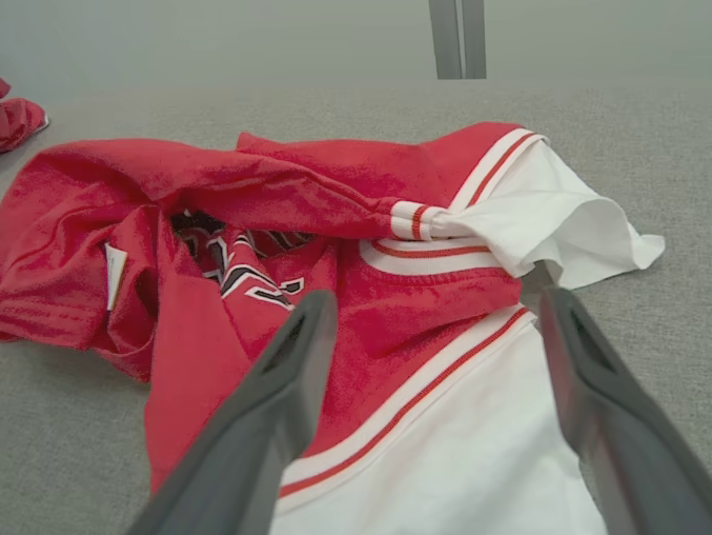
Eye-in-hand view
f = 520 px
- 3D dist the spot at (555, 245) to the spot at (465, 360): 6.7 centimeters
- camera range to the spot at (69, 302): 24.3 centimeters
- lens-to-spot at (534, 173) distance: 28.9 centimeters
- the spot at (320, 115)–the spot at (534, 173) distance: 21.7 centimeters
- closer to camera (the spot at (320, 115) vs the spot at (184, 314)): The spot at (184, 314)
